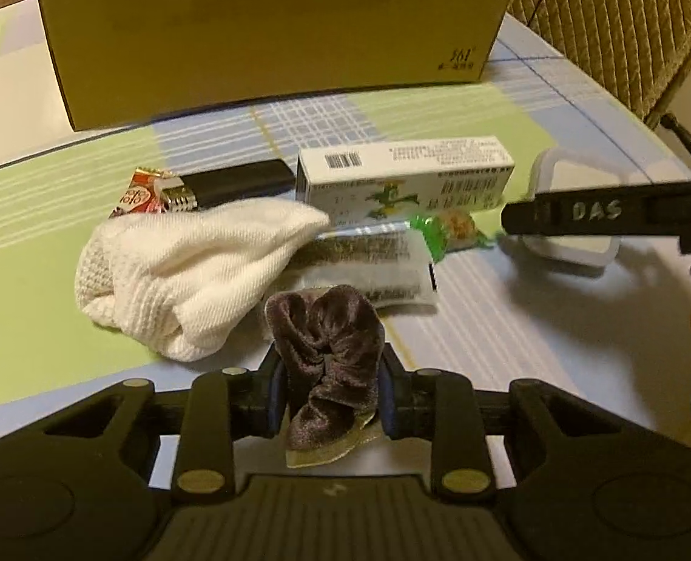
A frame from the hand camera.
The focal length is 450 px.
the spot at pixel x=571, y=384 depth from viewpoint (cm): 21
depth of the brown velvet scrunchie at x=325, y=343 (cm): 14
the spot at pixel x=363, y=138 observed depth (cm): 30
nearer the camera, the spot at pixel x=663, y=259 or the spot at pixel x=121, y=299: spot at pixel x=121, y=299
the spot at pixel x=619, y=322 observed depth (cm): 24
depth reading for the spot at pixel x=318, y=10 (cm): 25
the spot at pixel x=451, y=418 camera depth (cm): 8
